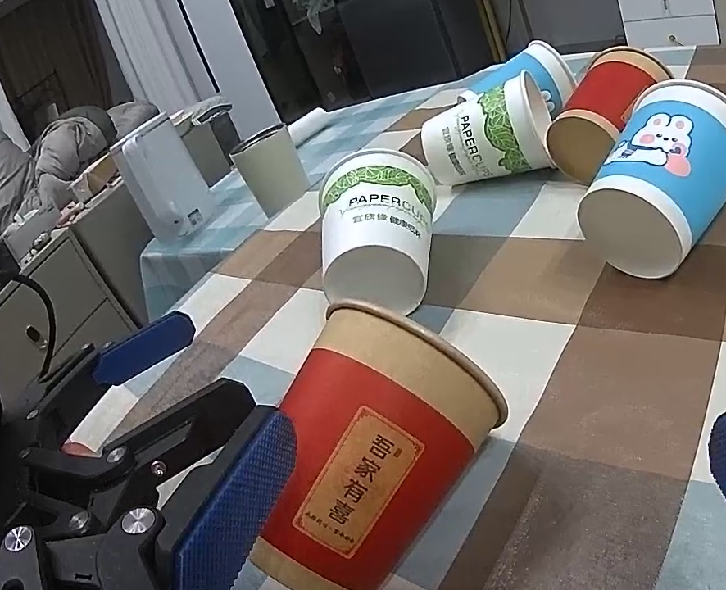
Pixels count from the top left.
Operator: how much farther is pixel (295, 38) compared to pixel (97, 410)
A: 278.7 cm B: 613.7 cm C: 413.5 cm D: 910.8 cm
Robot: A
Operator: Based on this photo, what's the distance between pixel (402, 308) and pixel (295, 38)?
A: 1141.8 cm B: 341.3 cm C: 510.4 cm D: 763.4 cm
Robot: B
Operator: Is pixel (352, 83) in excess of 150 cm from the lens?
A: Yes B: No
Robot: A
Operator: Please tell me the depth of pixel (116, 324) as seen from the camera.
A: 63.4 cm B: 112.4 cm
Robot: B
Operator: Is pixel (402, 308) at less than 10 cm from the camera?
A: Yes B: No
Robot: B
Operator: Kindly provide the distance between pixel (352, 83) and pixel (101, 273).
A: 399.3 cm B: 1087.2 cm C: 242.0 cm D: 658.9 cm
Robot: C
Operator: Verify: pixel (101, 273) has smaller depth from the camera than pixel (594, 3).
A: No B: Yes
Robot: B
